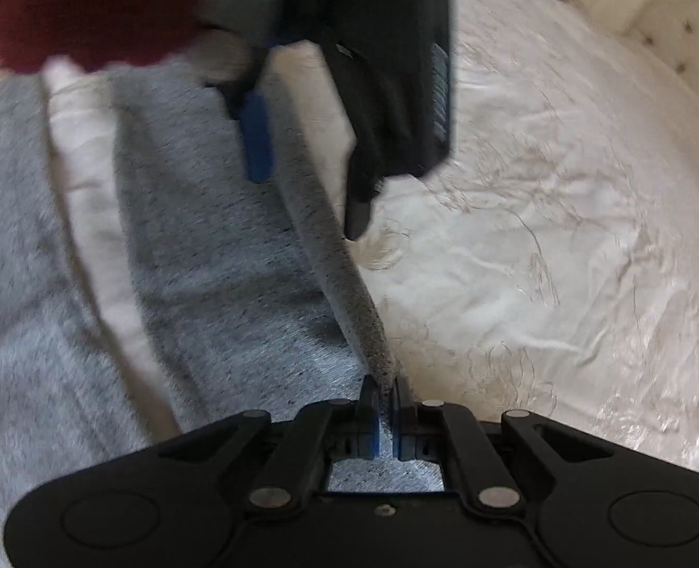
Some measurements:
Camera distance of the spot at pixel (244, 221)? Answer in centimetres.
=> 19.1 cm
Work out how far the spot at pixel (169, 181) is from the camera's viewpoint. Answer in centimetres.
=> 18.8 cm
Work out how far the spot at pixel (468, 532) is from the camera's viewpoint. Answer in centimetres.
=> 4.9 cm
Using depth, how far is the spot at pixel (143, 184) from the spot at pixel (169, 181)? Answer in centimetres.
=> 1.5 cm
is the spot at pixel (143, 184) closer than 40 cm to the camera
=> yes
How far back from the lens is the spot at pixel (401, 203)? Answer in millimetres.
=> 242 mm
